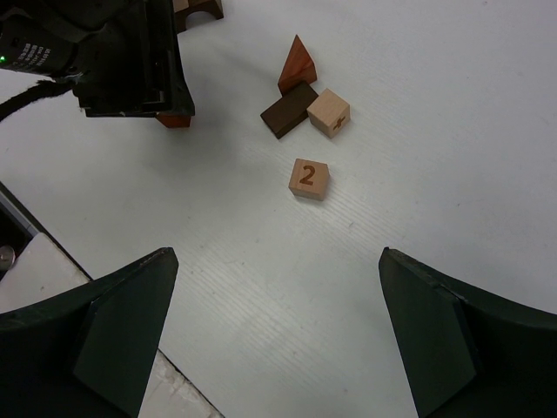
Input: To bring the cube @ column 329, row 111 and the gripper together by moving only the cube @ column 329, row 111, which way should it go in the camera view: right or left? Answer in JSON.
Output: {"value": "left"}
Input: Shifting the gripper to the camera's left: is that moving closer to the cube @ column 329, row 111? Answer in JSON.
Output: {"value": "no"}
